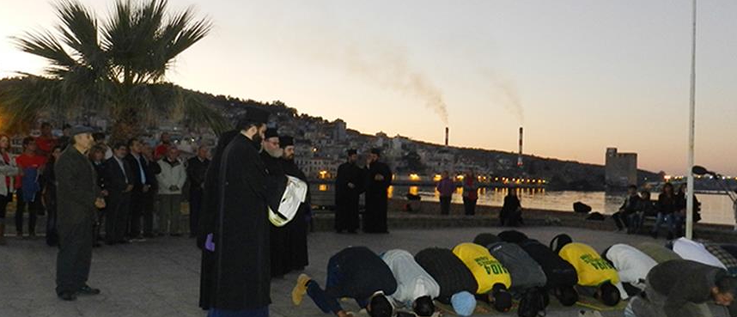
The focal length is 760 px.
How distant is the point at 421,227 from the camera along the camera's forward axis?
18714 mm

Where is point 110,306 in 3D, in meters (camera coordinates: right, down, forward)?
(-2.33, 1.33, 6.95)

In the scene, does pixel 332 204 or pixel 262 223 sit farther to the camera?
pixel 332 204

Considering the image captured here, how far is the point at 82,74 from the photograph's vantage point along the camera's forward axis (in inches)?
585

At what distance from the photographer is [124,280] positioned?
8518 mm

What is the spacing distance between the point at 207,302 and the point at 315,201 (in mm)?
14091

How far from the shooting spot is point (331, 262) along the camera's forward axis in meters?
6.93

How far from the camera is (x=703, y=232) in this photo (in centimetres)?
1686

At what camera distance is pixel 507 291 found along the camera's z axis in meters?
7.00

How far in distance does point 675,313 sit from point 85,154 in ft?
19.4

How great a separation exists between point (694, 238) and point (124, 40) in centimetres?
1254

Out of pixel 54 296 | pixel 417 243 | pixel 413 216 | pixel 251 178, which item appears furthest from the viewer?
pixel 413 216

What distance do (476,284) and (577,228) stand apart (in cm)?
1325

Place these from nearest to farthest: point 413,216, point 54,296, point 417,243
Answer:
1. point 54,296
2. point 417,243
3. point 413,216

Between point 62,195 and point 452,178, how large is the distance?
50.4 feet

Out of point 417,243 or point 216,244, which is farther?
point 417,243

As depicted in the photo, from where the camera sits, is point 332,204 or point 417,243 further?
point 332,204

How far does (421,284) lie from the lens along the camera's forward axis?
6762 mm

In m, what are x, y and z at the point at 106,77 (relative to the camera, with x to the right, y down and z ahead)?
(-5.09, -1.56, 15.04)

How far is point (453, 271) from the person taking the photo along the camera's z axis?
7013 millimetres

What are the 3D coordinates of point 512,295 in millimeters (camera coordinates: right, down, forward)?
(1402, 1331, 7350)

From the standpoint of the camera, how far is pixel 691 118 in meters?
14.5

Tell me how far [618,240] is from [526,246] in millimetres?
8823
